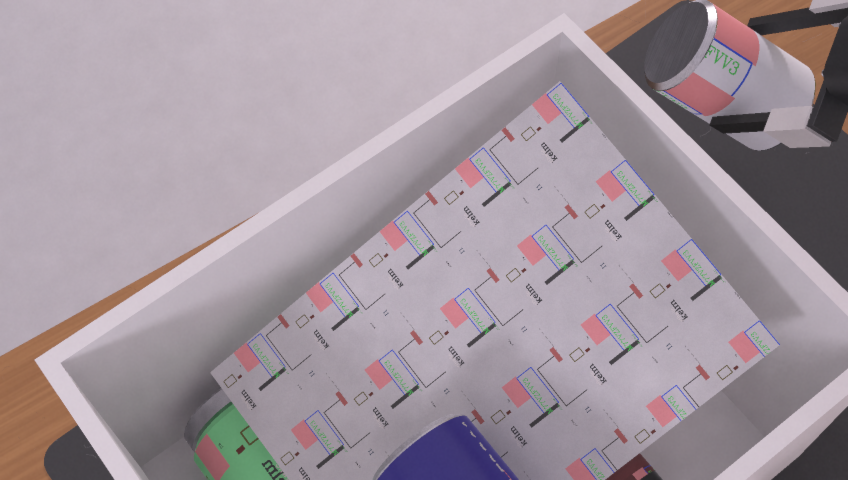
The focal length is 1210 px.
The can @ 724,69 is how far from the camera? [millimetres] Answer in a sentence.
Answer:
The distance from the camera to the can @ 724,69 is 862 mm.
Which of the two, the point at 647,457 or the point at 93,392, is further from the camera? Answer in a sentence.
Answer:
Given the point at 647,457 and the point at 93,392, the farther one from the lens is the point at 647,457.
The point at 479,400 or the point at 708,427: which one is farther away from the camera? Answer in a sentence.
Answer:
Of the two, the point at 479,400 and the point at 708,427, the farther is the point at 708,427.
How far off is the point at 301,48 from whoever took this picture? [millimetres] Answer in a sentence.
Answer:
The point at 301,48 lies at roughly 2063 mm from the camera.
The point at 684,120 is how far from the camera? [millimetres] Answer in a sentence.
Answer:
From where the picture was taken, the point at 684,120 is about 1026 mm away.
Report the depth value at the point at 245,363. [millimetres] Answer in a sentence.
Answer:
The depth at the point at 245,363 is 798 mm.
